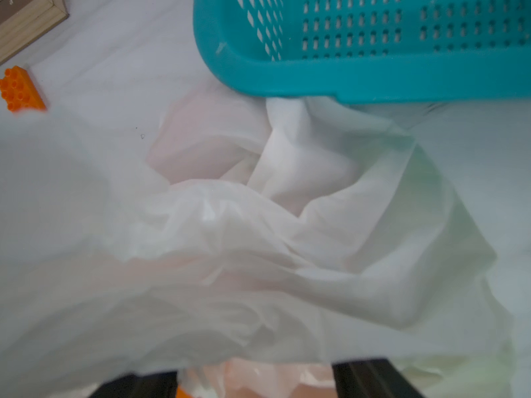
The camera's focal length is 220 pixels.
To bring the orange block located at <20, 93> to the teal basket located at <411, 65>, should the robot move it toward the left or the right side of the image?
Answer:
Right.
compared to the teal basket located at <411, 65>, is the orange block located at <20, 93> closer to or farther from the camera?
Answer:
Farther.
